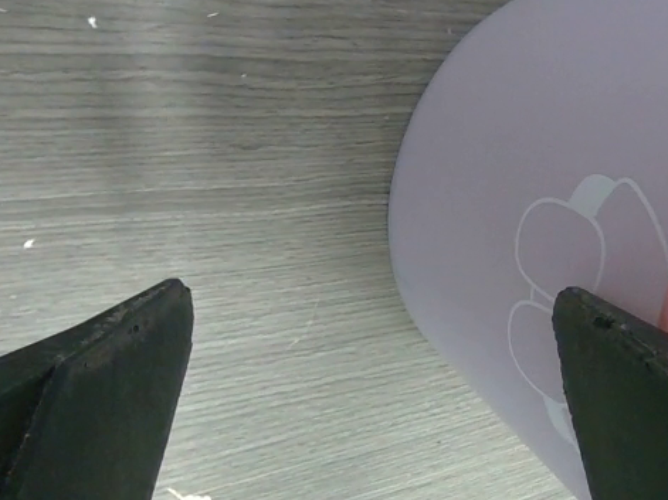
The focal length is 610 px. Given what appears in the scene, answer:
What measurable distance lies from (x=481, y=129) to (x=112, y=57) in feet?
0.39

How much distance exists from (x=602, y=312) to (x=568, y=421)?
51 mm

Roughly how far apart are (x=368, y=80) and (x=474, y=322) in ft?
0.33

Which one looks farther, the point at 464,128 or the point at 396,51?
the point at 396,51

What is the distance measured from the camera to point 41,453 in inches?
3.46

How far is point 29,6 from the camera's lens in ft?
0.60

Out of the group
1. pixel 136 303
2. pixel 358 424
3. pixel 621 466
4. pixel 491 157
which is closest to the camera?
pixel 621 466

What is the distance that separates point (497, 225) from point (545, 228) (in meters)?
0.02

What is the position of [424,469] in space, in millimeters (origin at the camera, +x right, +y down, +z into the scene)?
(46, 110, 309)

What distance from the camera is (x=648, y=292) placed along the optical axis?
13.0 cm

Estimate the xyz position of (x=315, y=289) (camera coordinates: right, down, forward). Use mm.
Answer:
(-7, 16, 250)

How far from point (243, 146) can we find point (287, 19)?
0.154 feet

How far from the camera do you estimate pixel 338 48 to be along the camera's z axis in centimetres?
22.1

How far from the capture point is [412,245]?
23.4 cm

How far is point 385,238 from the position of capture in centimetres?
25.5

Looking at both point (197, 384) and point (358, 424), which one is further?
point (358, 424)

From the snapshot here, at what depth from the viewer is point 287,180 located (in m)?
0.23

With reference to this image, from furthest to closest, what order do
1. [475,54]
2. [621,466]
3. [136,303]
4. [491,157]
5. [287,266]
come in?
[287,266], [475,54], [491,157], [136,303], [621,466]

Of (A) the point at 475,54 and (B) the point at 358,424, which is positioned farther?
(B) the point at 358,424

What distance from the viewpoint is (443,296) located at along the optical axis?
218mm

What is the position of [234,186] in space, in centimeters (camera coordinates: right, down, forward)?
(-3.5, -2.3, 22.3)

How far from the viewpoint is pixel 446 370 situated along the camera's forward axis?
0.29 m
